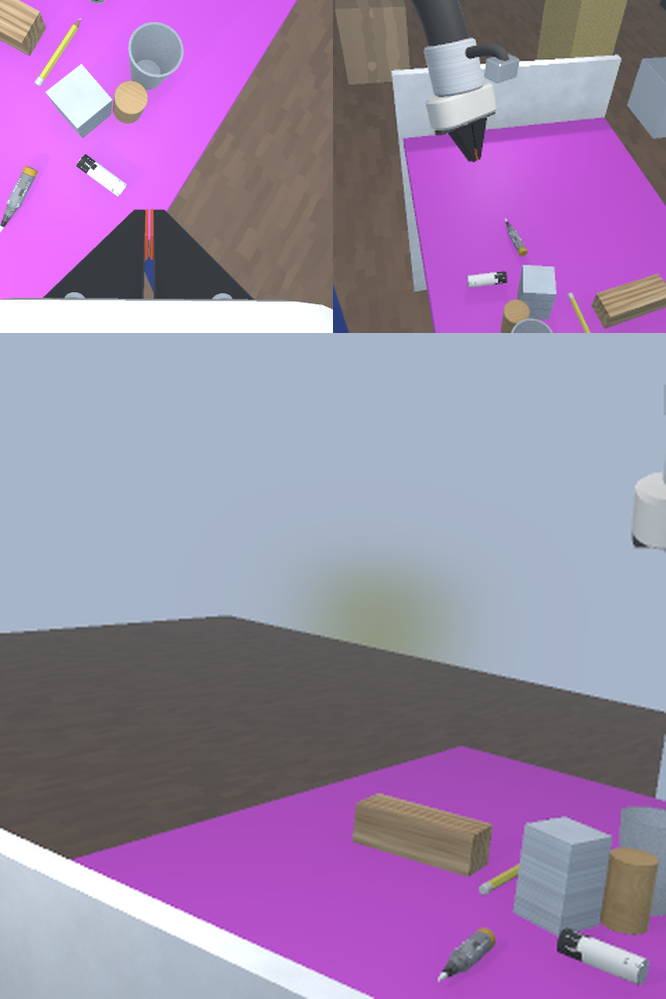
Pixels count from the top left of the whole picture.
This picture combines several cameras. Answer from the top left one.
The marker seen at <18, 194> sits 14.9 in from the camera.
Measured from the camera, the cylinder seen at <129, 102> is 14.4 in away.
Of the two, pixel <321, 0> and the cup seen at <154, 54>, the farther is pixel <321, 0>.
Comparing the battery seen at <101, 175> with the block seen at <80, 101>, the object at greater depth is the battery.
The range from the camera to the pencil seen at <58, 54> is 15.9 in.
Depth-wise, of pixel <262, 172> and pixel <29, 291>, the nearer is pixel <29, 291>.
